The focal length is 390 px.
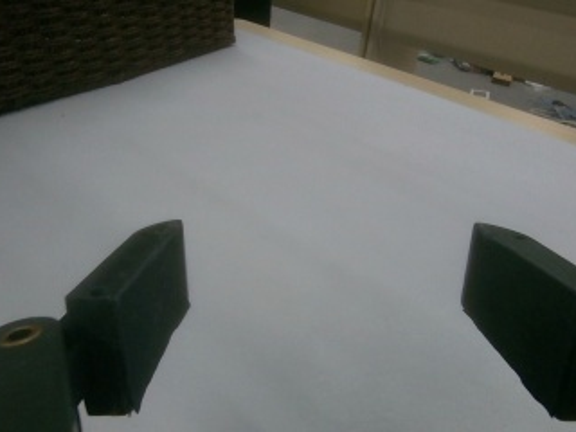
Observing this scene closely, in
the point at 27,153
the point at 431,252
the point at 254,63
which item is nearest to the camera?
the point at 431,252

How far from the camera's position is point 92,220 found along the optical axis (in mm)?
261

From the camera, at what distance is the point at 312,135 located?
36.1cm

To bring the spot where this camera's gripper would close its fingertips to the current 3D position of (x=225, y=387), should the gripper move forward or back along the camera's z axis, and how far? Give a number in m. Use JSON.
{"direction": "forward", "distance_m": 0.069}

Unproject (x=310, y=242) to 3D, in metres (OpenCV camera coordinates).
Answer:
(0.015, 0.017, 0.257)

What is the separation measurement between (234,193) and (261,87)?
0.191m

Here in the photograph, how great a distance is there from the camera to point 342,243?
0.258 meters

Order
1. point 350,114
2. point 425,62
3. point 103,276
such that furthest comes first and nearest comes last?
point 425,62 > point 350,114 > point 103,276

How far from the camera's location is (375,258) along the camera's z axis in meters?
0.249

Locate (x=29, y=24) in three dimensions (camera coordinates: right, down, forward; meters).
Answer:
(-0.225, -0.167, 0.339)

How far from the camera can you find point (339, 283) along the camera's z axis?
0.762 ft

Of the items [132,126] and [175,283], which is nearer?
[175,283]

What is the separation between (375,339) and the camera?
20.5 centimetres

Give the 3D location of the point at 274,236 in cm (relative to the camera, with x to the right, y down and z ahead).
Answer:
(-0.9, 1.4, 25.9)

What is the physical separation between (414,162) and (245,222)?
6.37 inches

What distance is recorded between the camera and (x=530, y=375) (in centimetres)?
8.0

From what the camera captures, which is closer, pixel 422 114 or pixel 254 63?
pixel 422 114

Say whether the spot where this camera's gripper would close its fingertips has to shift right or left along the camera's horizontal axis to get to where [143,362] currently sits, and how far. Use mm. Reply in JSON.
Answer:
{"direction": "left", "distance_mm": 38}

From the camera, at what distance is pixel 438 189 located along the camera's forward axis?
1.011 feet

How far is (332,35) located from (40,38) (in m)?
1.693

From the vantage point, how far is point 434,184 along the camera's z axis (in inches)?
12.34

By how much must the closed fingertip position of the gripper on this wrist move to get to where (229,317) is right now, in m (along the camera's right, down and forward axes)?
(-0.041, 0.048, 0.098)

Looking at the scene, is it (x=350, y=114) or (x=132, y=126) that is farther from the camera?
(x=350, y=114)

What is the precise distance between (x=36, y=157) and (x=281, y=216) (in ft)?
0.671

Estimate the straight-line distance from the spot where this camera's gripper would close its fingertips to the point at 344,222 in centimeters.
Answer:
16.4

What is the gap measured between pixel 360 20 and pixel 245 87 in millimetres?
1503

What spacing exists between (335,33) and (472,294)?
1936 mm
